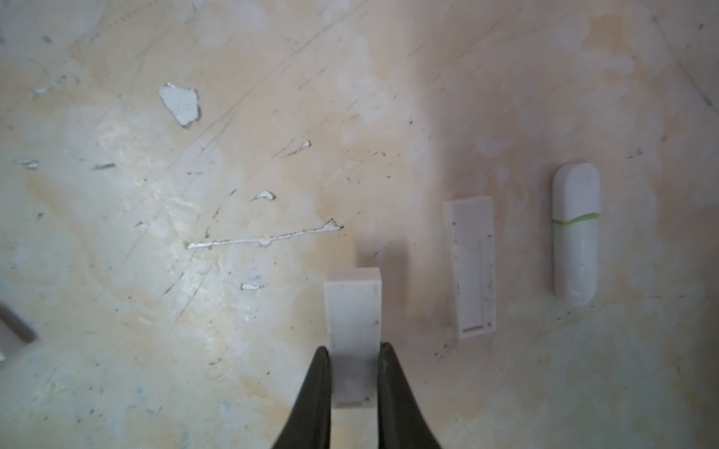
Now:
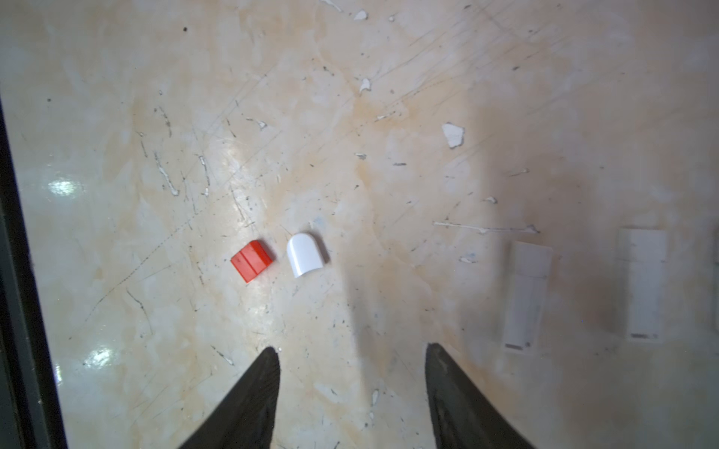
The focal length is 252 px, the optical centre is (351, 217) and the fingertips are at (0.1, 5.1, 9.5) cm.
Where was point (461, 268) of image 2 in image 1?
[246, 299]
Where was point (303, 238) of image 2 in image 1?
out of view
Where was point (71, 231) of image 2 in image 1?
out of view
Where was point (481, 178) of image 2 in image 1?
[244, 166]
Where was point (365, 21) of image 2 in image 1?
out of view
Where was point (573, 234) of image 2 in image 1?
[386, 221]
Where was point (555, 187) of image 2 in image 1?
[353, 161]
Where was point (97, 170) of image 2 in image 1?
out of view
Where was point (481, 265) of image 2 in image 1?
[273, 288]
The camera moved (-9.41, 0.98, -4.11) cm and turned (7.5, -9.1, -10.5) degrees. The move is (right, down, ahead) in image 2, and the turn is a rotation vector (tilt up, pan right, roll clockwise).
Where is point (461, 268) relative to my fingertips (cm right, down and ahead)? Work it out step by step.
In image 1: (246, 299)
Lens distortion: small
Corrected for the turn = (246, 299) rotated by (-7.5, 9.1, 10.5) degrees = (271, 314)
Shift in x = 271 - 461 = -190 px
Pixels from centre = 271 - 351 = -80 px
Depth = (focal length * move right - pixels from centre * move ahead) / shift = (252 * (-9.41) - (-80) * (-4.11)) / (-190) = (-2371.32 - 328.8) / (-190) = -2700.12 / (-190) = 14.2 cm
Right of the camera ~ 6.2 cm
Down from the camera ~ 2.7 cm
Offset = (right, down, depth) - fingertips = (6.2, 2.7, 14.2) - (0.1, 5.1, 9.5) = (6.1, -2.4, 4.7) cm
If I closed now, would that point be between the fingertips? no
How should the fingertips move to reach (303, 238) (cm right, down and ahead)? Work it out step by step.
In image 1: out of view, so can't triangulate
Depth by eye ~ 13.9 cm
Right of the camera = (x - centre x) * depth / focal length = (303 - 351) * 13.9 / 252 = -2.6 cm
Down from the camera = (y - centre y) * depth / focal length = (238 - 217) * 13.9 / 252 = 1.2 cm
Offset = (right, down, depth) - fingertips = (-2.6, 1.2, 13.9) - (0.1, 5.1, 9.5) = (-2.7, -3.9, 4.4) cm
If I closed now, would that point be between the fingertips? no
